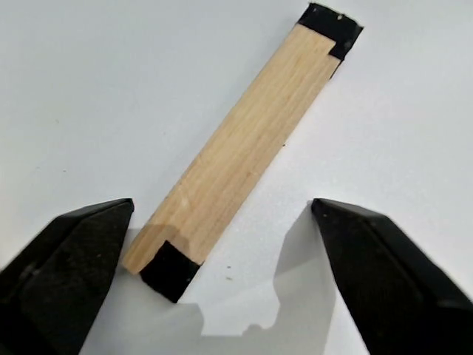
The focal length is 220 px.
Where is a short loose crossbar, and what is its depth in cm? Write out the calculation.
Position in the image: (244, 140)
Edge pixels: (216, 129), (268, 165)
Apparent size = sqrt((268 - 216)^2 + (165 - 129)^2) = 63 px
Physical size ≈ 2.8 cm
Distance = focal length * physical size / apparent size = 220 * 2.8 / 63 = 9.8 cm
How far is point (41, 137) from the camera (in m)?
0.109
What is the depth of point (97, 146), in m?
0.110
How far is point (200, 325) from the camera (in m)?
0.092
